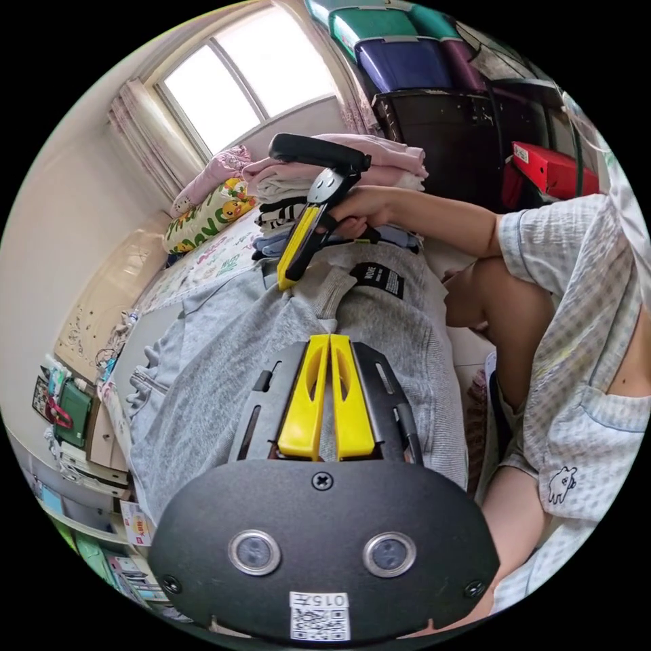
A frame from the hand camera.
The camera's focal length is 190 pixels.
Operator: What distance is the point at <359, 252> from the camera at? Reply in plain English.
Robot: Roughly 48.6cm.
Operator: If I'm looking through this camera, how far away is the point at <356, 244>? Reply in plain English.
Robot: It's 51.0cm away.
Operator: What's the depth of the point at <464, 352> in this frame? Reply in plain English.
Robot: Depth: 105.4cm.
